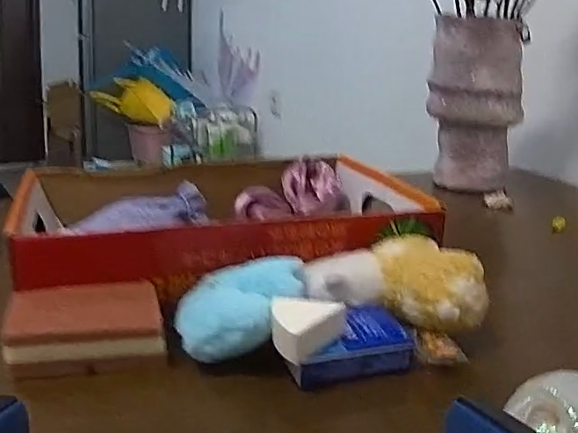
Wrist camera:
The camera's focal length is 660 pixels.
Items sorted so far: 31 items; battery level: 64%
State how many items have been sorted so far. 31 items
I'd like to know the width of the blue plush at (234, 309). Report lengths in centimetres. Something like 8.0 cm.
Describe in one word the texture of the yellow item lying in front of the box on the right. Fluffy
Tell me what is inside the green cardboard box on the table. The cardboard box is red and orange, not green, and it holds purple and pink fabric items.
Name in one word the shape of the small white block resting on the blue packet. Wedge
